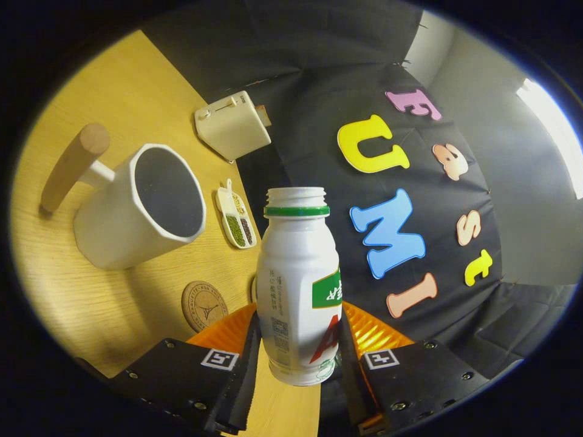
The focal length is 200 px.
Between the white bottle near 298,285 and the round cork coaster near 203,305, how far is it? Report lengths in cm. Round it. Answer in JSON.
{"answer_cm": 20}

Which lies at the greater depth: the round cork coaster near 203,305 or point 263,293? Answer in JSON.
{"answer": "round cork coaster near 203,305"}

Judging from the image, how far is point 263,293 from point 447,138? Report lengths in cm. Round it. Answer in JSON.
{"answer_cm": 108}

please estimate depth for the white bottle near 298,285
Report lengths in cm. Round it. Answer in JSON.
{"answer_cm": 9}

Tell me: point 390,139 or point 317,314, which is nearer the camera? Answer in JSON.
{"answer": "point 317,314"}

Quick check: how far is point 390,139 from point 409,227? Report lengths in cm. Round it. Answer in JSON.
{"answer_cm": 43}

What's the z-distance of point 254,310 from the camera? Report lengths in cm. Round it. Answer in JSON.
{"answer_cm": 12}

